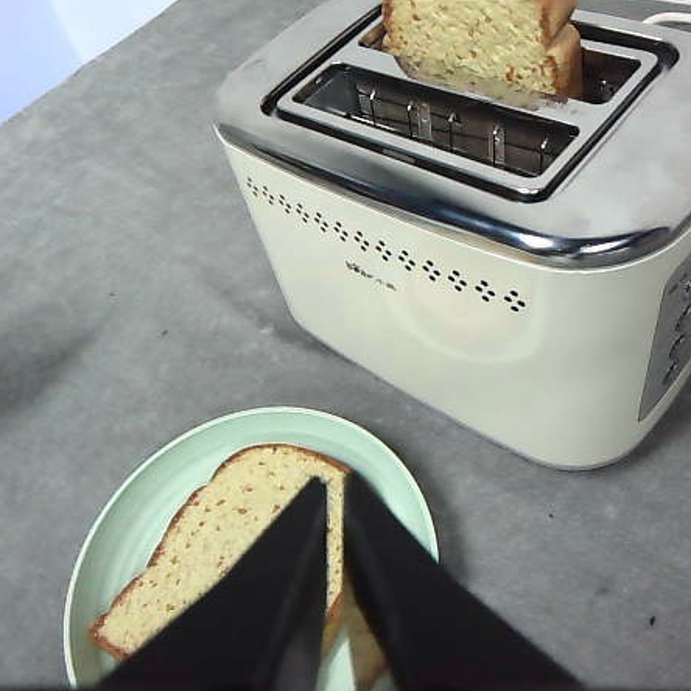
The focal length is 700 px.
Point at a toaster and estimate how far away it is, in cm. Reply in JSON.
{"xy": [514, 256], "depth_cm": 27.2}
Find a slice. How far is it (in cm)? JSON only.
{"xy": [469, 19], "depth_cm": 32.9}
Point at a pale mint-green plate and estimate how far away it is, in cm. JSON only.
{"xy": [129, 525], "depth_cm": 41.6}
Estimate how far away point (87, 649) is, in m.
0.37
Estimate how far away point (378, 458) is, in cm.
40.3
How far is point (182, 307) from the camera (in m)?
0.55
